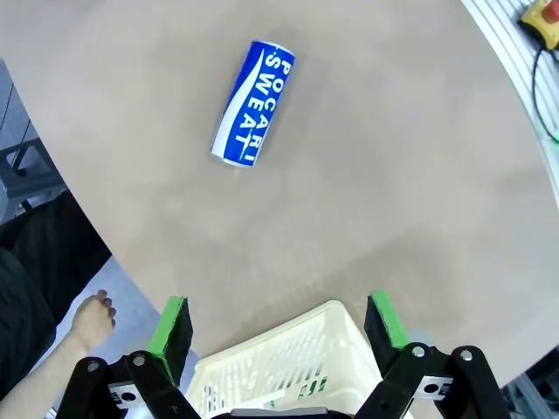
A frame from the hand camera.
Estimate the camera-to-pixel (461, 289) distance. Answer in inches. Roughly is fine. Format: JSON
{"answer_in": 15}
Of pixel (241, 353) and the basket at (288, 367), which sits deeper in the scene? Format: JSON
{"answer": "pixel (241, 353)"}
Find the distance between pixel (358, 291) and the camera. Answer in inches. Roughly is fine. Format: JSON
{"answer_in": 16}
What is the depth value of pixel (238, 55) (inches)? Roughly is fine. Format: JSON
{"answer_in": 13}
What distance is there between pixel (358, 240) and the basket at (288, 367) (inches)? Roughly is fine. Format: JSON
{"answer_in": 7}
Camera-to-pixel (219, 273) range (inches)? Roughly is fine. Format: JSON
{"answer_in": 16}
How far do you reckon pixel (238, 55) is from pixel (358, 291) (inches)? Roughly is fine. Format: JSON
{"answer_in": 13}
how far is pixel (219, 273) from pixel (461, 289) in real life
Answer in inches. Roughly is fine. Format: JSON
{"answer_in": 13}
